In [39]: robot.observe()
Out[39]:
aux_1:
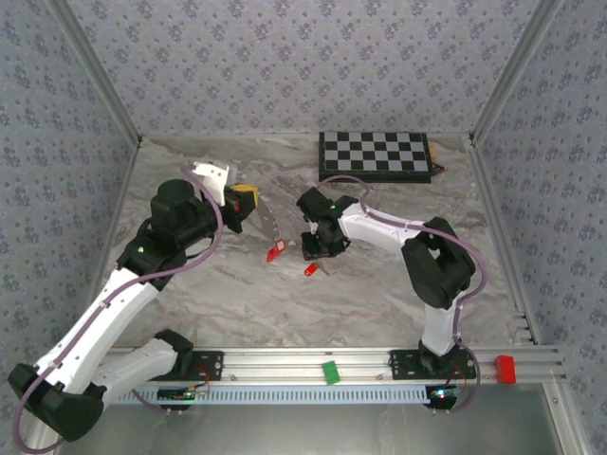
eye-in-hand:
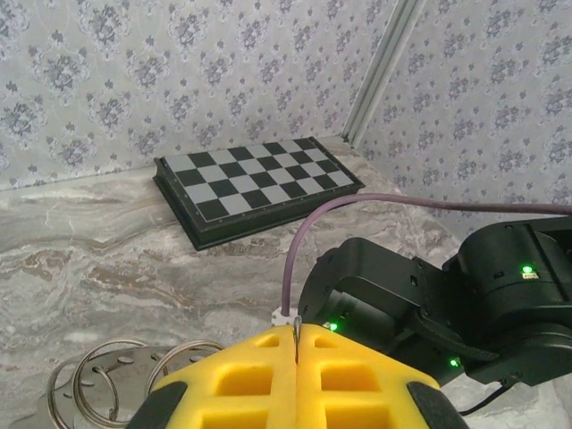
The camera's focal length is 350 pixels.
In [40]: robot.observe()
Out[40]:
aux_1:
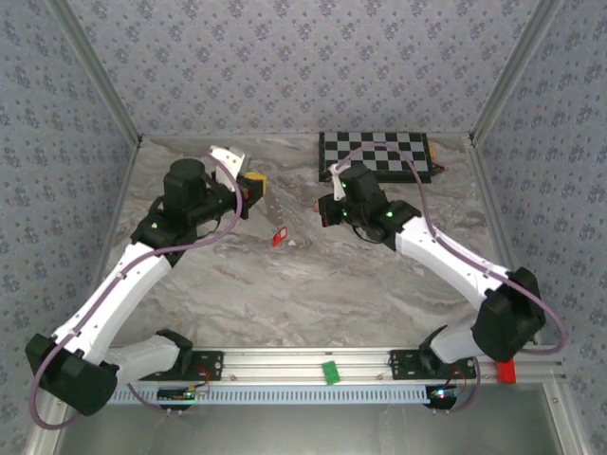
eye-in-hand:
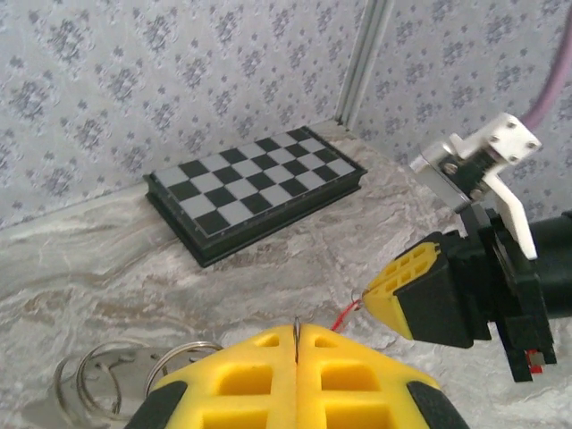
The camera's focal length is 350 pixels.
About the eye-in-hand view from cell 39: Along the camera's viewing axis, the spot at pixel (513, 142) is 680 mm out.
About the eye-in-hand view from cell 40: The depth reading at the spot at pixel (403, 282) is 221 mm.
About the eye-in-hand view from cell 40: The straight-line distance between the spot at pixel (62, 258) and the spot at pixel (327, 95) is 650 mm.
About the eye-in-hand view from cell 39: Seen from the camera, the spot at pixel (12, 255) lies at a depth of 435 mm.
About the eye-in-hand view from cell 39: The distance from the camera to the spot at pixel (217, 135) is 703 mm.
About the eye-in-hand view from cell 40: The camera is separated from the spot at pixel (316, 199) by 607 mm.
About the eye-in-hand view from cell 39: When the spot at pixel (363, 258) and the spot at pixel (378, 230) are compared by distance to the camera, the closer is the spot at pixel (363, 258).
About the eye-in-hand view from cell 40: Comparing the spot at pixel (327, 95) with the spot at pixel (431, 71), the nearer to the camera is the spot at pixel (431, 71).
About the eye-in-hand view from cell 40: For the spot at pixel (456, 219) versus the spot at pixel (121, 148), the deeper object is the spot at pixel (456, 219).
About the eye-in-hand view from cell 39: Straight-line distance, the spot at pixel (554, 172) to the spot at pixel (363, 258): 621 mm.
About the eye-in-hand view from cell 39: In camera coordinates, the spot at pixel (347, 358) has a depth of 72 mm.
